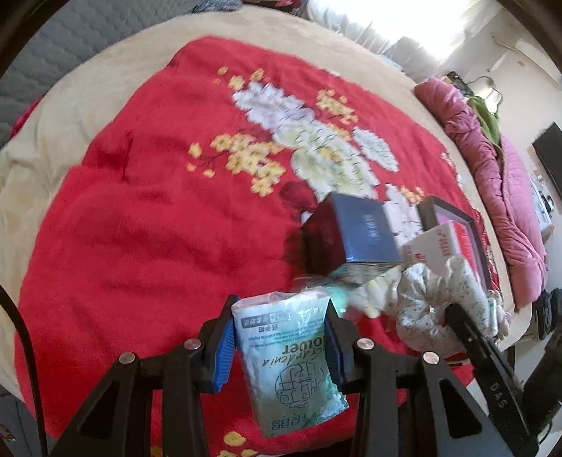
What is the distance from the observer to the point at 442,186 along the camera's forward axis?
0.46m

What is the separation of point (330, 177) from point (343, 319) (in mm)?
235

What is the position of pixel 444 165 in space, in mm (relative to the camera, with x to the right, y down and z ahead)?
(465, -186, 501)

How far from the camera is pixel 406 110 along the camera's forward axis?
66.7 cm

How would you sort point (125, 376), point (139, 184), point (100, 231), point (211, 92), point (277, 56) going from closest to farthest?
1. point (125, 376)
2. point (100, 231)
3. point (139, 184)
4. point (211, 92)
5. point (277, 56)

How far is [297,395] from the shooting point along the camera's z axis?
3.35 inches

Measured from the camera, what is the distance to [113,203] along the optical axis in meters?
0.17

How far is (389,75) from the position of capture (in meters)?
0.92

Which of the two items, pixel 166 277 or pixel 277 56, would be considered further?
pixel 277 56

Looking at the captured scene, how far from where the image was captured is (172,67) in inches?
11.97

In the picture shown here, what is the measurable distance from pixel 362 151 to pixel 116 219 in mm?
385

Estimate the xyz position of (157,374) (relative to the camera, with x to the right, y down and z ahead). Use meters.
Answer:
(-0.045, 0.051, 0.059)

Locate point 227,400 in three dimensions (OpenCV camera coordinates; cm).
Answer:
(-4.3, 13.7, 13.9)

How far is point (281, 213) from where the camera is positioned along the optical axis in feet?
0.81

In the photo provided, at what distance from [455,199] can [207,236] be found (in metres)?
0.58

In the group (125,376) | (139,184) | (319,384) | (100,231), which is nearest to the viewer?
(125,376)

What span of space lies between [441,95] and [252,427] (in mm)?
1356

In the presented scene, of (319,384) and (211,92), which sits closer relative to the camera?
(319,384)

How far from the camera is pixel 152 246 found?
6.79 inches

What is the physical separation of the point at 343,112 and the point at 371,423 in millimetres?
495

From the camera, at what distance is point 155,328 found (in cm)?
14.7

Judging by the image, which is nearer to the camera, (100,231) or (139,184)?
(100,231)

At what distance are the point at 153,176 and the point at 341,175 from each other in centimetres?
24.3
